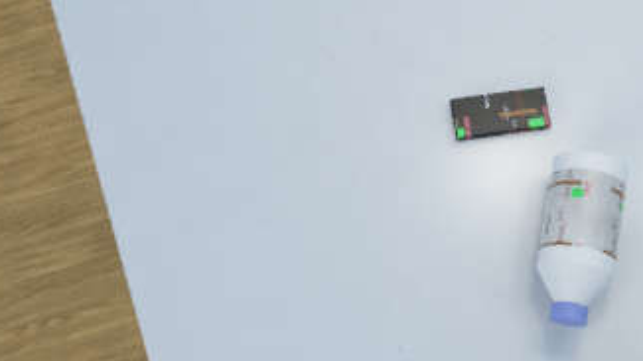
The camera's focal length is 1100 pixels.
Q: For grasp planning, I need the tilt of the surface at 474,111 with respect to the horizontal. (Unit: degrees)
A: 0 deg
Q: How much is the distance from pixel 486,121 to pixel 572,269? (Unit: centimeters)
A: 16.4 centimetres
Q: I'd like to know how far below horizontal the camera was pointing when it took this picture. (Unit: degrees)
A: 71 deg
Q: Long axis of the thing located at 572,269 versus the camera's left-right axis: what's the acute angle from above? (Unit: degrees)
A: 78 deg
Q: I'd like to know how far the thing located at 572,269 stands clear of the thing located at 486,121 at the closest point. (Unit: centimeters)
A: 4.0 centimetres
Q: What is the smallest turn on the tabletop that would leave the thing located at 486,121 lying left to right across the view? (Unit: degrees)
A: 7 deg
